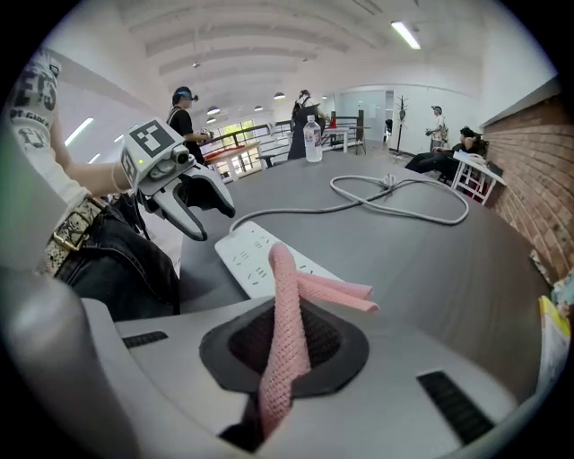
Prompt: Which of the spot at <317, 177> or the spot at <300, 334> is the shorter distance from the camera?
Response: spot at <300, 334>

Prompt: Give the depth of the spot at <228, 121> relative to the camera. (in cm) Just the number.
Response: 374.5

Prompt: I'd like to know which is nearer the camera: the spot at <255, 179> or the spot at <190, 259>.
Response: spot at <190, 259>

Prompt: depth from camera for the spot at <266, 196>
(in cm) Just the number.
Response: 38.5

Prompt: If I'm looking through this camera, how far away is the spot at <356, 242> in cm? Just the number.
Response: 21.4

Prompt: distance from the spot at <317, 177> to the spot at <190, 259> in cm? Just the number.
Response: 43.2

